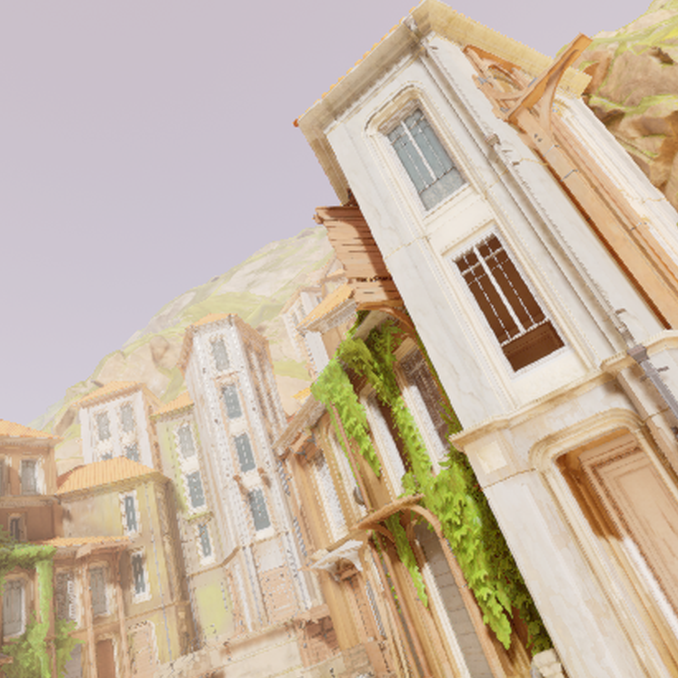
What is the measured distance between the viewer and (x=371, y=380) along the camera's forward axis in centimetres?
1538

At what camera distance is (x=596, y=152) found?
43.6ft

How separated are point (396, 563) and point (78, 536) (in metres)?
27.6

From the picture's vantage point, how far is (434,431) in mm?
14038

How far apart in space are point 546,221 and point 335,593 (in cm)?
1519

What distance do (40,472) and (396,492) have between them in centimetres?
2980

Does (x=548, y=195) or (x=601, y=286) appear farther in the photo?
(x=548, y=195)

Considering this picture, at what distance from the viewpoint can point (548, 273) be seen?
9.11m

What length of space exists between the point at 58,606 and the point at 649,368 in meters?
34.1

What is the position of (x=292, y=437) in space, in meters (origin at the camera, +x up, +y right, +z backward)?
(-3.85, -1.88, -21.28)

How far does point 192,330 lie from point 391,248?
31.8 metres

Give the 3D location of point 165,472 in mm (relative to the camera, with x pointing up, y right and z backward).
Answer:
(-10088, -13338, -40752)

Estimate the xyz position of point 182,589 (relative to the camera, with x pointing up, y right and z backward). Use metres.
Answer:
(-16.97, -10.78, -37.01)

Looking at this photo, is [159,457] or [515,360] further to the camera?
[159,457]

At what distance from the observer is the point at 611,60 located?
1439cm

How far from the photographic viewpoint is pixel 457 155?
1062 cm

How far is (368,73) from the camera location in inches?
467

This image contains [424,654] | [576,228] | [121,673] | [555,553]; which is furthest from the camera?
[121,673]

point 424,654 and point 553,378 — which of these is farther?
point 424,654

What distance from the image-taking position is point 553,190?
9409mm

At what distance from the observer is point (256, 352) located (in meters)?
44.6

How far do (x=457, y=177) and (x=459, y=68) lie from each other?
224 centimetres

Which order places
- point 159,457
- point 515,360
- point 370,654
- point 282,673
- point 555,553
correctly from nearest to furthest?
point 555,553 → point 370,654 → point 515,360 → point 282,673 → point 159,457
